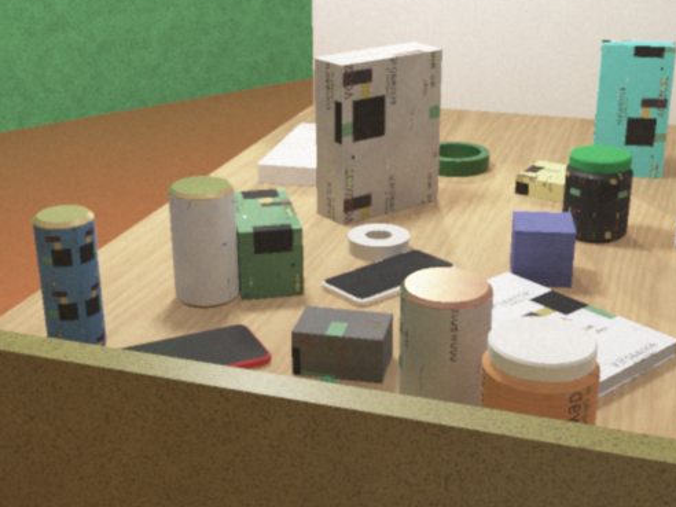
distance from camera to the phone @ <381, 278> in millimeters? Just the number. 1060
distance from camera to point <331, 441> in millimeters? Just the number. 480
distance from camera to point <366, 213> in millimeters? Just the number. 1246
distance from camera to the block @ <543, 248> in millimeters? Just the number. 1040
distance from camera to point <417, 364> in millimeters? Just the number. 790
distance from camera to point <171, 264> in millimeters? Just the number. 1120
